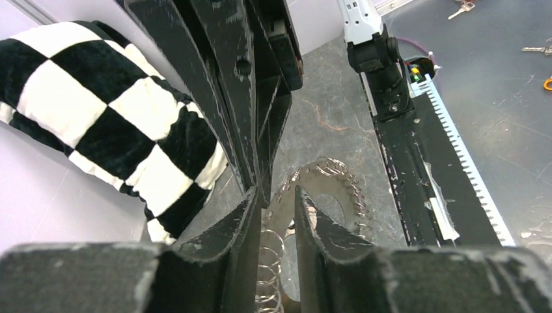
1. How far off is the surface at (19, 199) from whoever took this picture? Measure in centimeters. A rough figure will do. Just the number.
63
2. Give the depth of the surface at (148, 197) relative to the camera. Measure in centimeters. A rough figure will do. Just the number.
69
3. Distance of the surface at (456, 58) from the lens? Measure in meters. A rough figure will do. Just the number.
0.56
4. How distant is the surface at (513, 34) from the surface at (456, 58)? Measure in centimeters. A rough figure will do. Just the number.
10
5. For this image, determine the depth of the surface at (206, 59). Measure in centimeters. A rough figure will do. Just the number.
14
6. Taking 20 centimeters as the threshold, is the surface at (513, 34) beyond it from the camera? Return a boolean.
True
